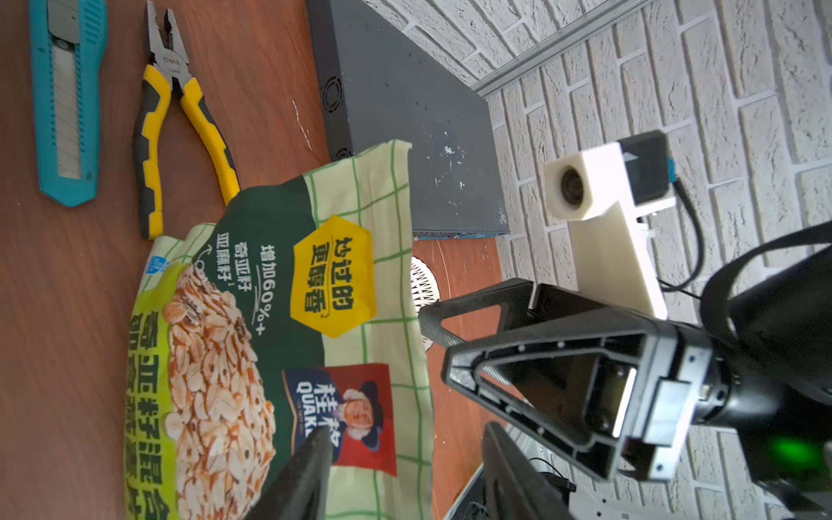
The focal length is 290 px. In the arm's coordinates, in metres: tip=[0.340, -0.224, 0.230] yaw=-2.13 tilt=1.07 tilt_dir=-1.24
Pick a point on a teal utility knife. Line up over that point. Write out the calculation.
Teal utility knife: pixel (67, 29)
Spot straight below the gripper: (352, 420)
Error right in the picture ≈ -0.120 m
Error up in the picture ≈ 0.218 m
Picture right, in the arm's axes = (cos(yaw), sin(yaw)) = (cos(-2.13), sin(-2.13)) = (-0.531, -0.848)
Picture up, in the arm's axes = (-sin(yaw), cos(yaw)) = (0.848, -0.531)
Move = error right × picture right + error up × picture up = -0.120 × (-0.531, -0.848) + 0.218 × (0.848, -0.531) = (0.249, -0.014) m
Target = tip + move = (0.340, -0.224) + (0.249, -0.014) = (0.589, -0.238) m
Distance to move = √(0.249² + (-0.014)²) = 0.249 m
Lined up before the move (within 0.02 m)? 0.249 ≥ 0.02, so no
